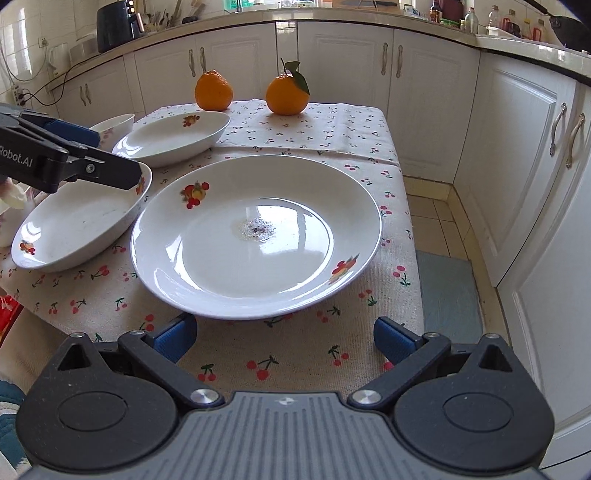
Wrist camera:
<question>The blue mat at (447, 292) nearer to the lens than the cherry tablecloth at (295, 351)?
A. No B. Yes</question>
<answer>A. No</answer>
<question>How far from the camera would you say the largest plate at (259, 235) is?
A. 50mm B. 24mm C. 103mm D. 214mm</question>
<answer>D. 214mm</answer>
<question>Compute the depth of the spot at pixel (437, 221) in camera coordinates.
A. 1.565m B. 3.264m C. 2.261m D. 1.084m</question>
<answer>D. 1.084m</answer>
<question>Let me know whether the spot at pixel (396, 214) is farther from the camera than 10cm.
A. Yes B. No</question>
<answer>A. Yes</answer>
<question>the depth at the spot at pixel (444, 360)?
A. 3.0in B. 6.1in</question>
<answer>A. 3.0in</answer>
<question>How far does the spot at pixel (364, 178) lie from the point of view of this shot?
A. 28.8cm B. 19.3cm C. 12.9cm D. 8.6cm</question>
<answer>A. 28.8cm</answer>
